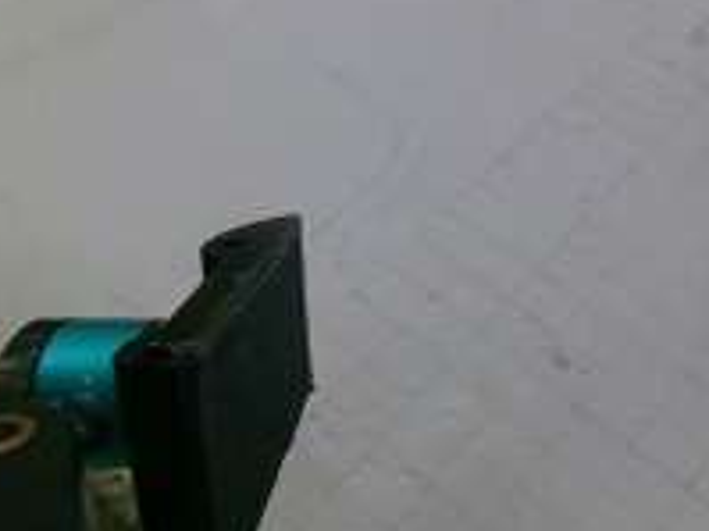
Question: Guess how far the surface at (358, 379) is from the lens.
Answer: 290 mm.

Question: Which is closer: the surface at (165, 422), the surface at (504, 147)?
Answer: The surface at (165, 422).

Question: Please tell me the depth of the surface at (685, 254) as seen from the camera.
Answer: 321 mm.

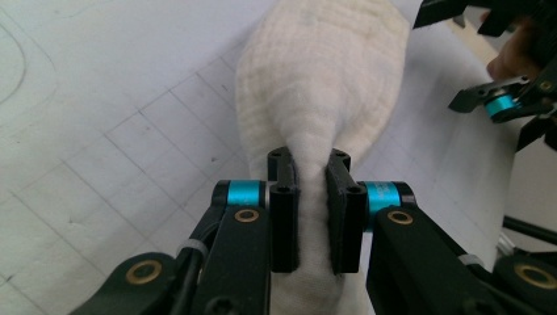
Question: Guess how far the surface at (159, 146) is from the lens.
Answer: 139 mm.

Question: Which is closer: the surface at (431, 134), the surface at (178, 84)?
Answer: The surface at (178, 84).

Question: Please tell me the depth of the surface at (481, 79) as seen from the camera.
Answer: 307 mm.

